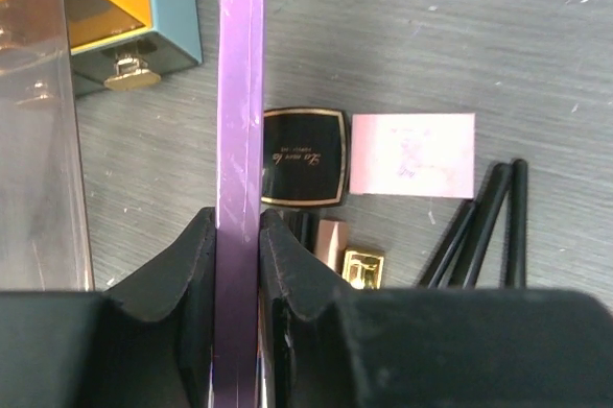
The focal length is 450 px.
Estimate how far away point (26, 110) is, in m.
0.176
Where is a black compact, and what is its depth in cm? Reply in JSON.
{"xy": [304, 130], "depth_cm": 29.6}
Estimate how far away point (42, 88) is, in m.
0.185
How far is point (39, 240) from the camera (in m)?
0.171
